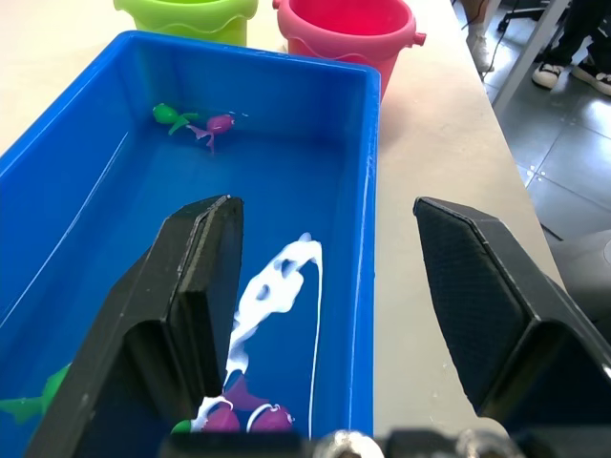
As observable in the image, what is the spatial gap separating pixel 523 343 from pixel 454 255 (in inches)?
0.89

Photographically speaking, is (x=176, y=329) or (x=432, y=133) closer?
(x=176, y=329)

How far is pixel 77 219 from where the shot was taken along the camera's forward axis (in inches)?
9.42

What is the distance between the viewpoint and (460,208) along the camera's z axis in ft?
0.267

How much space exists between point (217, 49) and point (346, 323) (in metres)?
0.221

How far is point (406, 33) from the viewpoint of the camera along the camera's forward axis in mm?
291

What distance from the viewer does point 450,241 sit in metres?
0.079

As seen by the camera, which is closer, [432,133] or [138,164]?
[138,164]

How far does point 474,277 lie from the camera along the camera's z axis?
69 millimetres

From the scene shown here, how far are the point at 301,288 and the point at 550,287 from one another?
0.559 feet

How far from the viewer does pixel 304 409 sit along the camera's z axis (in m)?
0.181

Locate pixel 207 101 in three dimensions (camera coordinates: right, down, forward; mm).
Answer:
(-77, -98, 291)

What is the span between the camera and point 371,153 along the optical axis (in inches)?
8.36

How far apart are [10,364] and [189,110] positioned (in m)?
0.204

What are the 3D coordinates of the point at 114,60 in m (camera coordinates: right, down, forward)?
(-0.134, -0.116, 0.257)

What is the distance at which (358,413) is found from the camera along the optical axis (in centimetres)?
12.6

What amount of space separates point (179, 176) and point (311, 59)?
0.429 ft

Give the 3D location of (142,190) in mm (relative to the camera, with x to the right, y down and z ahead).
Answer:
(-117, -27, 267)

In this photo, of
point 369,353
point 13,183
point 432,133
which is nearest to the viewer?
point 369,353

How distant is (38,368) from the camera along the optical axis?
18.2 cm

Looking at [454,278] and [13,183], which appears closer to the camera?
[454,278]

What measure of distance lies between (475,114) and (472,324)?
38.5 centimetres

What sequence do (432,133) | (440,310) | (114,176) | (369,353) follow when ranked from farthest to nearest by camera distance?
1. (432,133)
2. (114,176)
3. (369,353)
4. (440,310)
